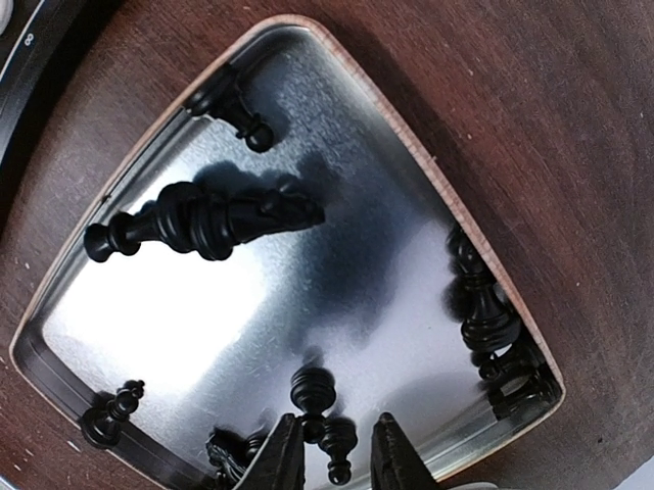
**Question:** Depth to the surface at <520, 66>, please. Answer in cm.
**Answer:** Maybe 8.4 cm.

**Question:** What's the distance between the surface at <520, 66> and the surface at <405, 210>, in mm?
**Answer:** Looks like 58 mm.

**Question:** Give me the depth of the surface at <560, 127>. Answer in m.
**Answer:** 0.090 m from the camera.

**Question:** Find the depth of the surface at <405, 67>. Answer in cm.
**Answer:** Close to 8.5 cm.

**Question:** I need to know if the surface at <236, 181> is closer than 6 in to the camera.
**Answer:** yes

